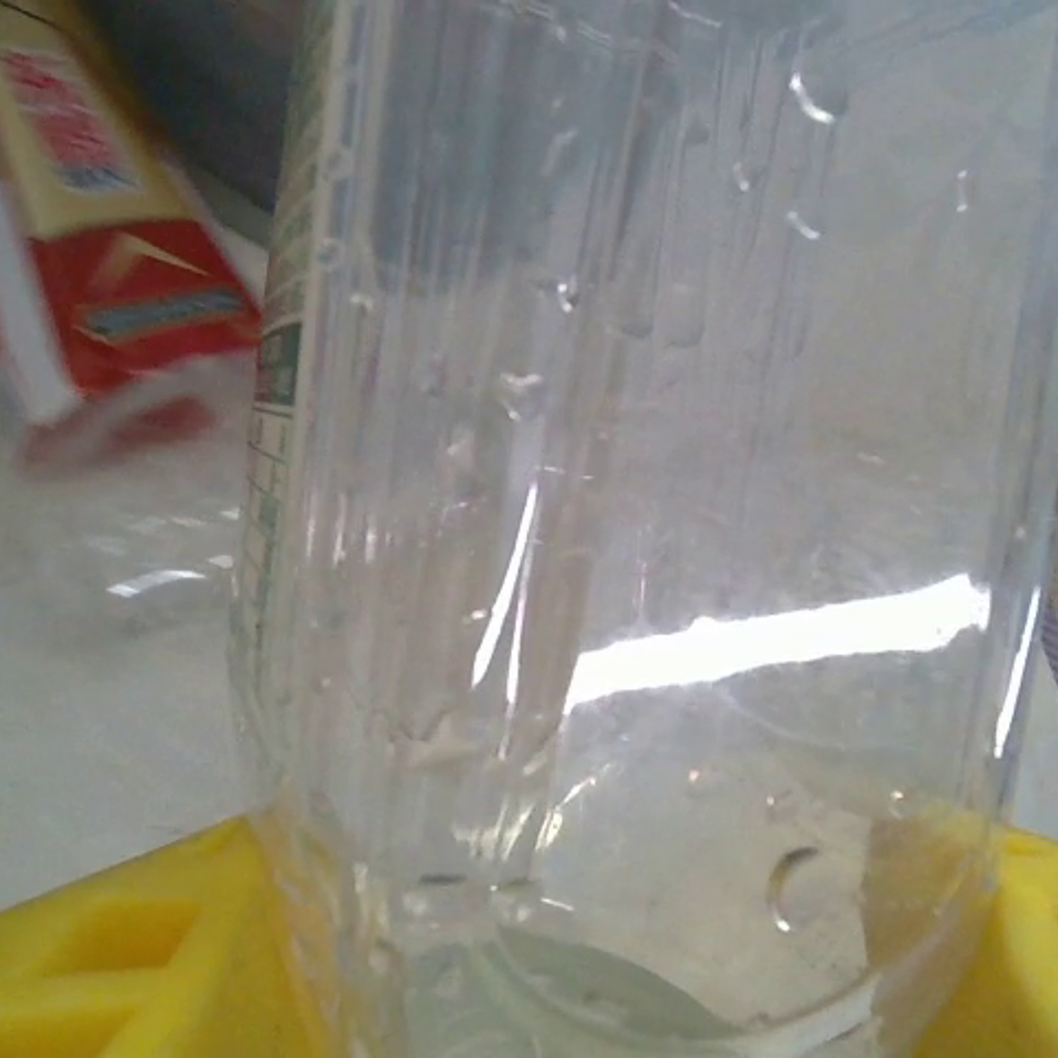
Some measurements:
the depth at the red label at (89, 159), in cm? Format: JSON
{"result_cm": 20.3}
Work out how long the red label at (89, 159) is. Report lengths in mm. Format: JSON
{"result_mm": 38}
